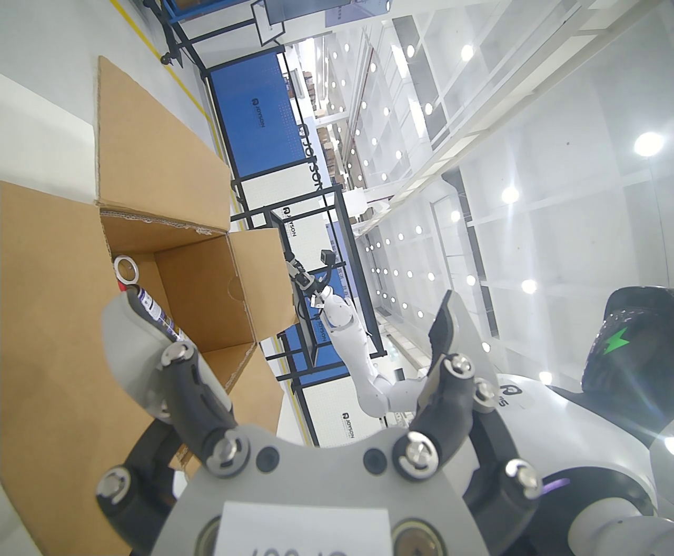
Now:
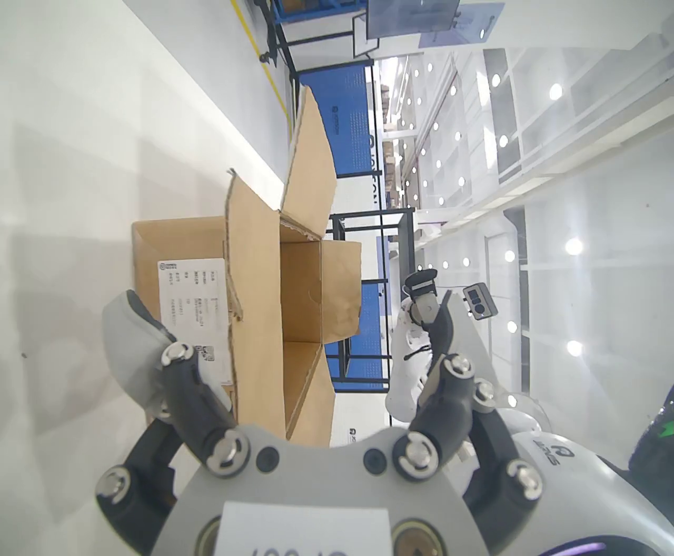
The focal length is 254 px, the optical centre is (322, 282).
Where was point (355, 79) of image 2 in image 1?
[270, 68]
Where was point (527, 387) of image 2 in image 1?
[496, 331]
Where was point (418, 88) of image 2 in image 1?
[340, 70]
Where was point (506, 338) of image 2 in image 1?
[468, 291]
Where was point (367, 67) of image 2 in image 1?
[279, 54]
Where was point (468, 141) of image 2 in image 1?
[397, 115]
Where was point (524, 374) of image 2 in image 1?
[491, 320]
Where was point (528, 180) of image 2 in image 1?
[457, 142]
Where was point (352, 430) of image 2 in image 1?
[345, 418]
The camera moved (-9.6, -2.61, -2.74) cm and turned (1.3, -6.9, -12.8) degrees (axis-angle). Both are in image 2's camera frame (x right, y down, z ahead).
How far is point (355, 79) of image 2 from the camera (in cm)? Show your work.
Same point in image 1: (270, 68)
Lens distortion: too large to triangulate
Estimated depth: about 309.4 cm
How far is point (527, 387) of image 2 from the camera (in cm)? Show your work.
Same point in image 1: (496, 331)
Lens distortion: too large to triangulate
Estimated depth: about 461.1 cm
